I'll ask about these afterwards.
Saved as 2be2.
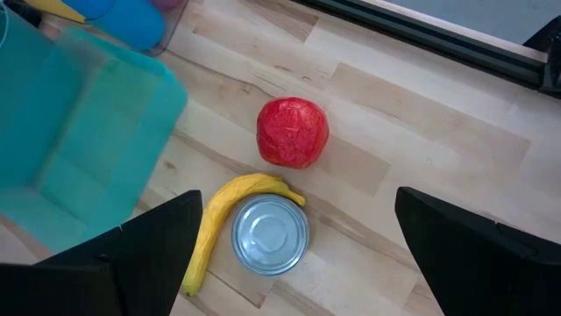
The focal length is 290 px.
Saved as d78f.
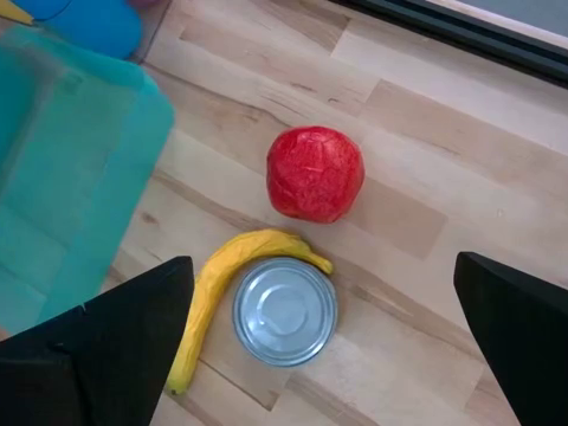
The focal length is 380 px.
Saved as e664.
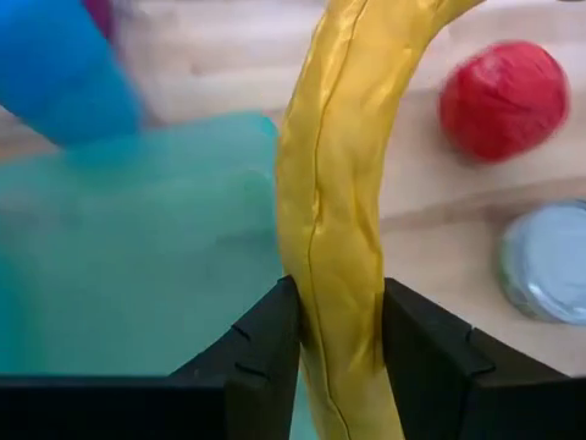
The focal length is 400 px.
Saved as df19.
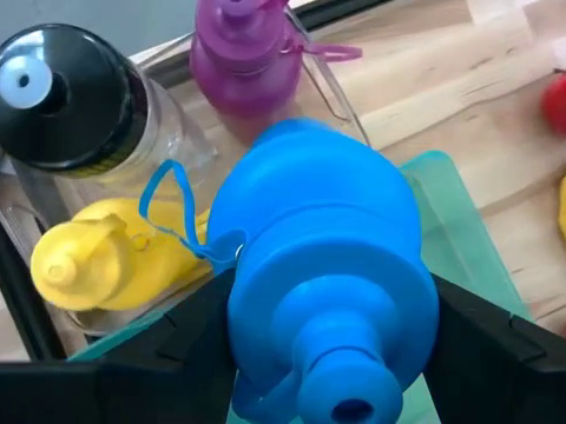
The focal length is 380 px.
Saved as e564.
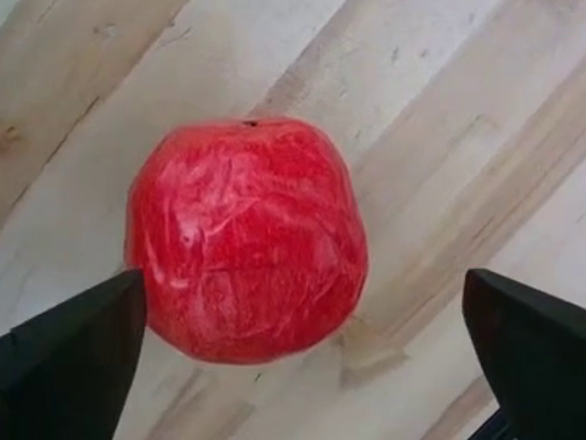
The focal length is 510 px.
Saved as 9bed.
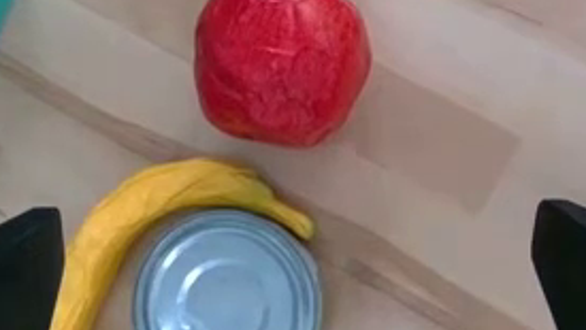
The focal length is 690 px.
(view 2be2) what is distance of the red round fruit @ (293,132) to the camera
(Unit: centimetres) 27.7 cm.
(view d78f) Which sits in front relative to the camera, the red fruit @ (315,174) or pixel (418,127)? The red fruit @ (315,174) is closer to the camera.
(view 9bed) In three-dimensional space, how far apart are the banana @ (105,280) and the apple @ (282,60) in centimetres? Around 13.9 cm, point to point.
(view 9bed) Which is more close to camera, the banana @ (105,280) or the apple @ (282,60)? That's the apple.
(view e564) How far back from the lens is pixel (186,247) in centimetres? 13.2 cm.
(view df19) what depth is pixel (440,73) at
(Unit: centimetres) It's about 38.3 cm away.
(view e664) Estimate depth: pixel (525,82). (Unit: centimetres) The camera is 23.5 cm from pixel (525,82).
